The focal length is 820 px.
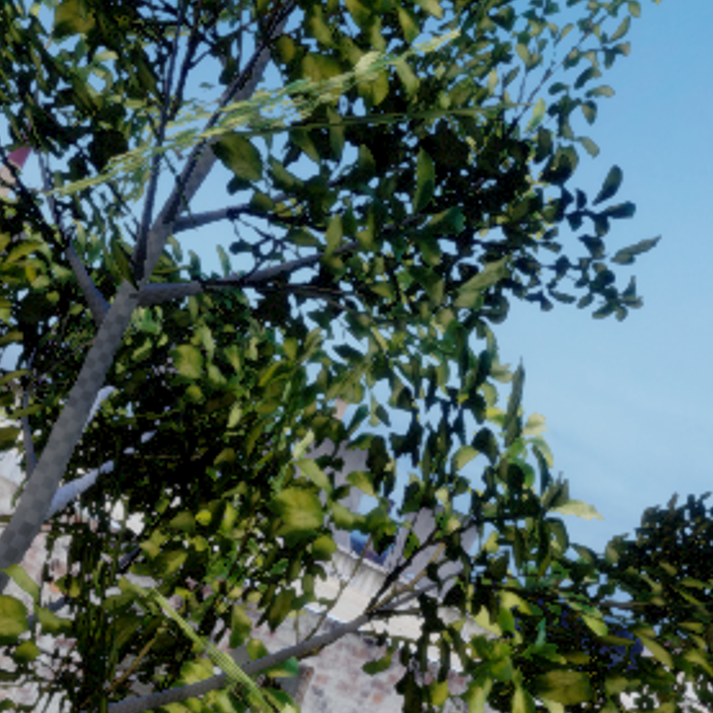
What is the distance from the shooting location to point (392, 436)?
9.98 feet

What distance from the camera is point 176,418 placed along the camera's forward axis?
567 cm

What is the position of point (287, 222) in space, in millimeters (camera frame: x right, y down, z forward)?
(-441, -794, 4964)

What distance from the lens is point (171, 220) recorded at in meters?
4.70

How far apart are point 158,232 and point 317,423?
6.32ft

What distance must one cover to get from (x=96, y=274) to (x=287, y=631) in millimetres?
7022

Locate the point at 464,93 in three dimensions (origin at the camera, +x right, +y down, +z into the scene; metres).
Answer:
(0.64, -1.61, 5.24)

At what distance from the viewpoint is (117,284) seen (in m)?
5.63

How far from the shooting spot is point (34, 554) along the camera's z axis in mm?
9287

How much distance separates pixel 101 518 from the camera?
2987mm

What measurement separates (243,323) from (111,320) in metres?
2.14

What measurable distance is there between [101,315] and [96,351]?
0.79 feet

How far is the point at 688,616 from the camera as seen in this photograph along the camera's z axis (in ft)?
32.3

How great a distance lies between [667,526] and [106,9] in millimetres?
10040

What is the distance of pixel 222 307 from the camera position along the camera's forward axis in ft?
21.6

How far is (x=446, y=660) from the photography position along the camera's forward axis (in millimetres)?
2404

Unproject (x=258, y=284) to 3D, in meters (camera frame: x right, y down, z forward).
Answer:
(-0.55, -0.38, 4.44)

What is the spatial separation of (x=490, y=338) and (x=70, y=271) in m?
2.86
